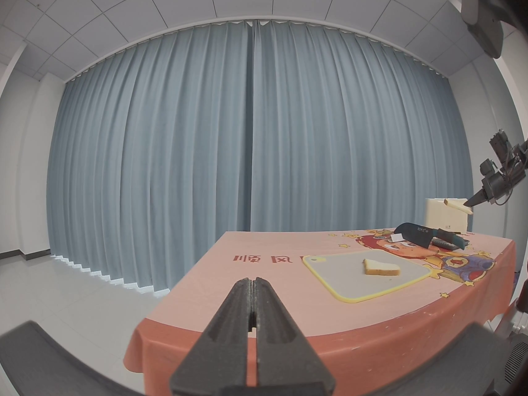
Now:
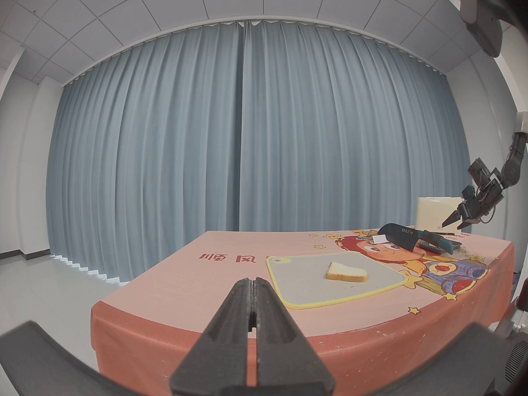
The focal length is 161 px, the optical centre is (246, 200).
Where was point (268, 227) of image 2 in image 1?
[279, 227]
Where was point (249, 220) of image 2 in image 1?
[260, 220]
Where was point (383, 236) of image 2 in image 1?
[400, 235]
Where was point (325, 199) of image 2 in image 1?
[334, 199]
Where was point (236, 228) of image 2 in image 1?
[247, 228]
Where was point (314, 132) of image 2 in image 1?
[324, 133]
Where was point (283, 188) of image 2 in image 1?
[294, 188]
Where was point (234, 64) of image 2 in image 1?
[244, 63]
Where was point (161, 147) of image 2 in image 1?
[170, 146]
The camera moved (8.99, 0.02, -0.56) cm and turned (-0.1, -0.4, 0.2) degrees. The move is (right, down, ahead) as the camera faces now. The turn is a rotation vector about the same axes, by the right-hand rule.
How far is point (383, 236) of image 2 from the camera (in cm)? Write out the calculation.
Match in image 1: (400, 235)
Lens distortion: too large to triangulate
Depth by eye ≈ 43.5 cm
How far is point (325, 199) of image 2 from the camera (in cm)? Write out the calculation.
Match in image 1: (334, 199)
Lens distortion: too large to triangulate
Depth by eye ≈ 115.6 cm
